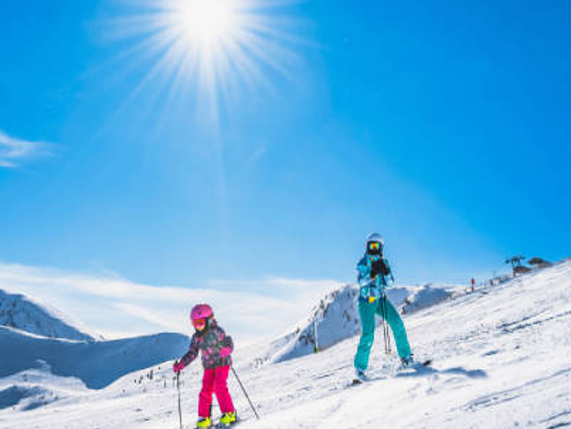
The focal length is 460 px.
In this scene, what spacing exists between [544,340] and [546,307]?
5409 mm

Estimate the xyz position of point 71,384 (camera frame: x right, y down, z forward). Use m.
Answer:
(-31.59, 24.75, 65.35)

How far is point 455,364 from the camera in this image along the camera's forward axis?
6831 millimetres

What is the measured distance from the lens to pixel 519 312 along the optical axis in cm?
1228

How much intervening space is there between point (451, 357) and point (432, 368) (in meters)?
1.07

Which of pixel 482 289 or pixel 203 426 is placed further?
pixel 482 289

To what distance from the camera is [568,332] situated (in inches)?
280

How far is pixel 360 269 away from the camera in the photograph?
27.2ft

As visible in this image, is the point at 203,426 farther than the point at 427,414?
Yes

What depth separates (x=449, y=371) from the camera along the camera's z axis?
6.29 metres

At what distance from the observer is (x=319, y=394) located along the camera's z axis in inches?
291

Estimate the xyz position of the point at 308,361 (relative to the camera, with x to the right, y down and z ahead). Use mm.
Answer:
(511, 4362, 14536)

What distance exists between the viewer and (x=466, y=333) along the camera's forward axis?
35.9ft

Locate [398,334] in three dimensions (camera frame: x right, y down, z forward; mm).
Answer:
(1719, 1899, 8000)

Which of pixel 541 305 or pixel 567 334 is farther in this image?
pixel 541 305

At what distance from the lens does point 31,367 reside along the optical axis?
66.2 metres

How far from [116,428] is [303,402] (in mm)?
3343

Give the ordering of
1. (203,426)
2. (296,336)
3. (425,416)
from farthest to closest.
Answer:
(296,336)
(203,426)
(425,416)

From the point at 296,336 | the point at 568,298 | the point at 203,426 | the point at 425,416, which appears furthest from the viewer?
the point at 296,336

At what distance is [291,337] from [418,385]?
7152 cm

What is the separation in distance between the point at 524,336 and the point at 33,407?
53.9m

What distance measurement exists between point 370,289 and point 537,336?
7.70 feet

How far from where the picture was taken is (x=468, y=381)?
556 cm
